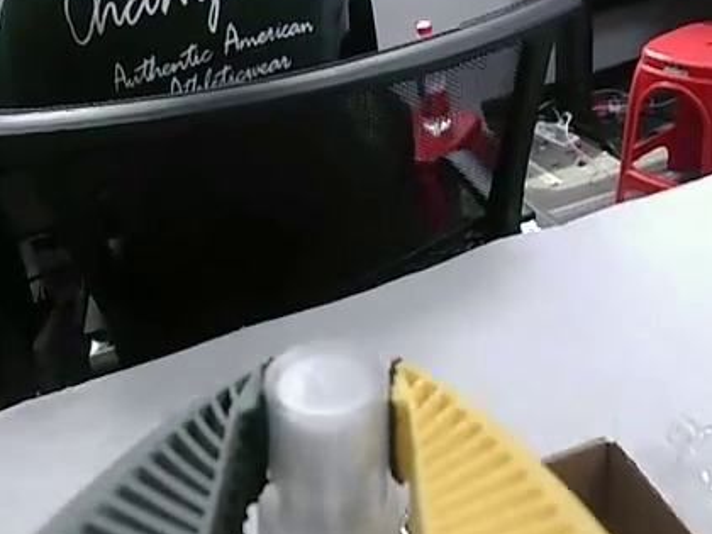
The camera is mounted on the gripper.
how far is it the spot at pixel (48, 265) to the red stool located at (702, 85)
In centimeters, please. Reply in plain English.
Straight line: 164.4 cm.
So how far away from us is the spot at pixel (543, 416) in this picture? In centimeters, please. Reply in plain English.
Approximately 49.0 cm.
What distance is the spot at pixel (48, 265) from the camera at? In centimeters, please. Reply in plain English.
It's about 201.1 cm away.
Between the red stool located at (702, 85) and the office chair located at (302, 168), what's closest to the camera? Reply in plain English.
The office chair is nearer the lens.
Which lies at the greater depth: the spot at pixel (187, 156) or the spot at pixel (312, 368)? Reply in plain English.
The spot at pixel (187, 156) is farther.
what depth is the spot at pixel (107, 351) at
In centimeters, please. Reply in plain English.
I'd estimate 80.8 cm.
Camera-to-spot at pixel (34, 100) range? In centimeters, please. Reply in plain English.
Close to 92.9 cm.
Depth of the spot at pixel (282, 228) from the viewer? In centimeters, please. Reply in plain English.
66.5 cm.
